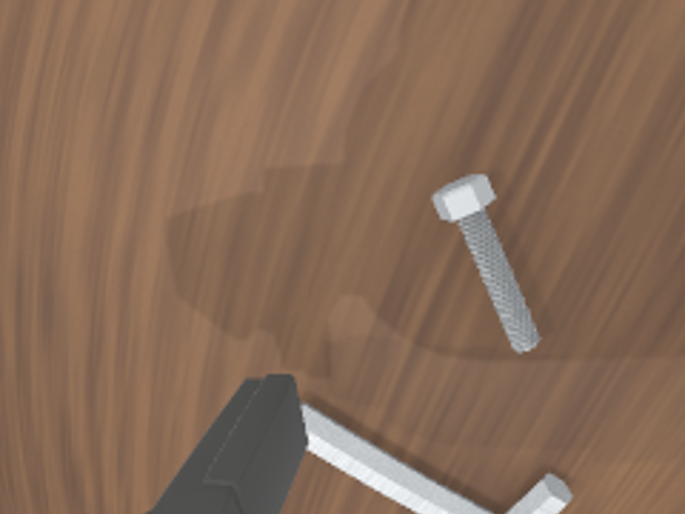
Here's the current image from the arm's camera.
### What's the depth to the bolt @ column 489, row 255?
10.3 cm

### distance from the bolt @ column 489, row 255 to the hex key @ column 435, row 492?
5.9 cm

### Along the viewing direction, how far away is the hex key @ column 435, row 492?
12.5 cm

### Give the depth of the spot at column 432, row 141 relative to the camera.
10.6 cm

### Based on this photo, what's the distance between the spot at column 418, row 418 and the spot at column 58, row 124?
10.8 cm

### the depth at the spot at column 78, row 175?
12.8 cm

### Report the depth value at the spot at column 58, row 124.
12.5 cm

